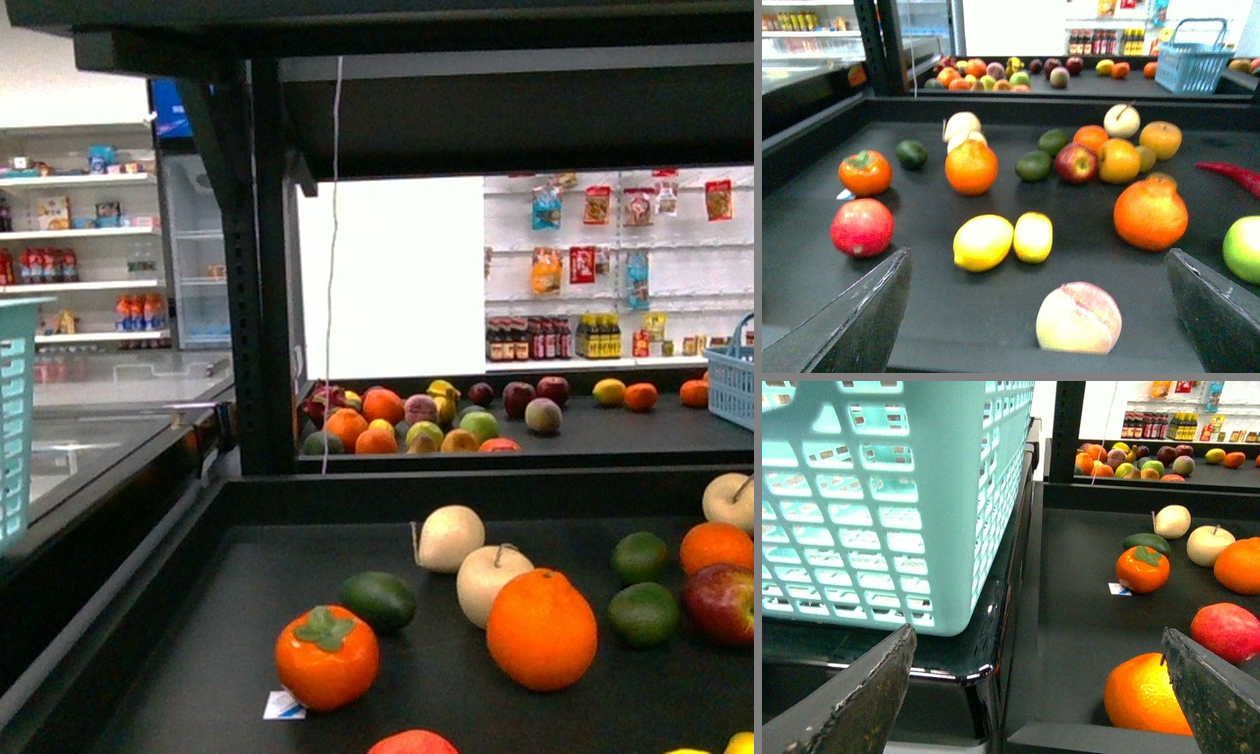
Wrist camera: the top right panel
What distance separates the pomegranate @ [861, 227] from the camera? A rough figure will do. Roughly 41 cm
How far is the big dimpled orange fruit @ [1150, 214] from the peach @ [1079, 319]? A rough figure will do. Roughly 21 cm
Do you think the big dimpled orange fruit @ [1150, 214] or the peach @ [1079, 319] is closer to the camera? The peach
